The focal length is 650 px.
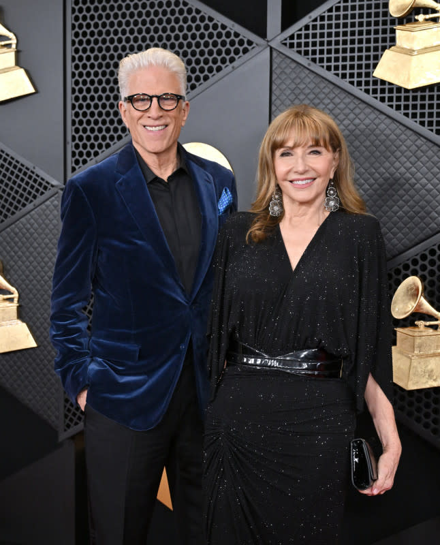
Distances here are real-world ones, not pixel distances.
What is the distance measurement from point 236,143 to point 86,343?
101 centimetres

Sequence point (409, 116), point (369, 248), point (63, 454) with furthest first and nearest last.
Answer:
point (63, 454)
point (409, 116)
point (369, 248)

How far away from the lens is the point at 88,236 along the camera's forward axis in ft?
6.49

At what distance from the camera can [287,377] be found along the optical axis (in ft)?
5.77

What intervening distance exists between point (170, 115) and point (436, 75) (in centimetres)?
99

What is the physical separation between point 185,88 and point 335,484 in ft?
4.13

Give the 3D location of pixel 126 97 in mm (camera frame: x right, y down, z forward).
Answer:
(-287, -537, 1997)

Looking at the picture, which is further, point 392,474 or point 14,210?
point 14,210

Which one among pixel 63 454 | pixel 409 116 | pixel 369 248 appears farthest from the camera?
pixel 63 454

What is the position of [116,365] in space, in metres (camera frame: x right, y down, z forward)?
(-0.32, 0.29, 2.03)

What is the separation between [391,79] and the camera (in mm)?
2322

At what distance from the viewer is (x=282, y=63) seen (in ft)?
8.27

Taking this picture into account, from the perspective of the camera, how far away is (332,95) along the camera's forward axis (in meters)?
2.47

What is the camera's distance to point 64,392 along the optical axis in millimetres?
2918

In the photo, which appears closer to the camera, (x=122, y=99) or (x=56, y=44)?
(x=122, y=99)

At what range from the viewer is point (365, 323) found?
5.77 ft

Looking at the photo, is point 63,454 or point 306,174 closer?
point 306,174

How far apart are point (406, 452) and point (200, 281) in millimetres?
1196

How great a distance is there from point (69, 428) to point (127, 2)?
6.13 ft

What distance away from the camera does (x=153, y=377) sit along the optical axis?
6.56 feet

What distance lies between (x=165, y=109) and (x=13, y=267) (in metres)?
1.37

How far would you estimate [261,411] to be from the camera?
1.78 meters

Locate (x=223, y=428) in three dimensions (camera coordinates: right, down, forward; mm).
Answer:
(10, 437, 1823)
